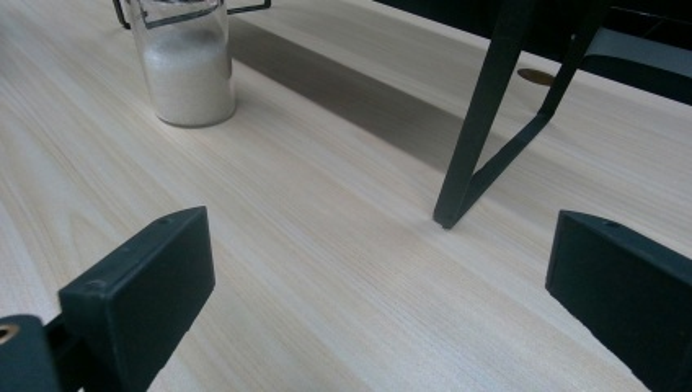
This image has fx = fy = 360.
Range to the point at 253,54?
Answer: 49.3 centimetres
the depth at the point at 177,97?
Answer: 32.0 centimetres
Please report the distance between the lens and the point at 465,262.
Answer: 24.9 centimetres
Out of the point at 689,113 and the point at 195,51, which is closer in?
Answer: The point at 195,51
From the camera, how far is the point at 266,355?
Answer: 18.5 centimetres
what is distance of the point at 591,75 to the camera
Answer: 58.9 centimetres
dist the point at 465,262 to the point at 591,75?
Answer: 53.2 centimetres
